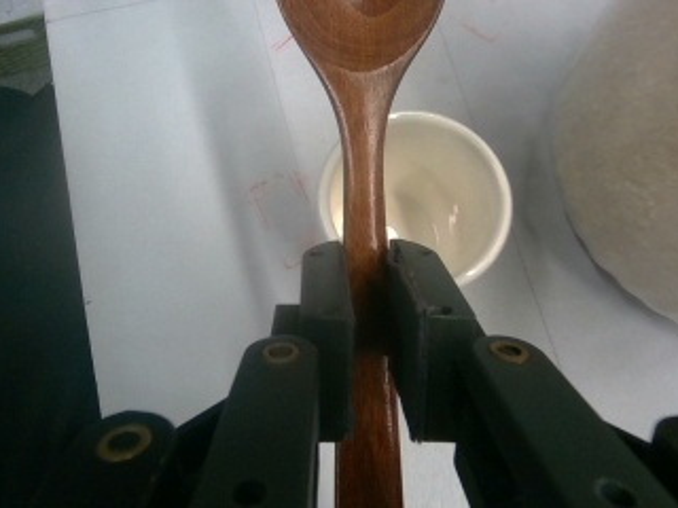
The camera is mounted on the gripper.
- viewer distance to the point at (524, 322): 21.4 centimetres
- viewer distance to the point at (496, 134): 23.4 centimetres
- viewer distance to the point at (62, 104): 22.2 centimetres
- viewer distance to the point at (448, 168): 17.5 centimetres
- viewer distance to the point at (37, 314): 26.3 centimetres
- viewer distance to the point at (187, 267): 21.0 centimetres
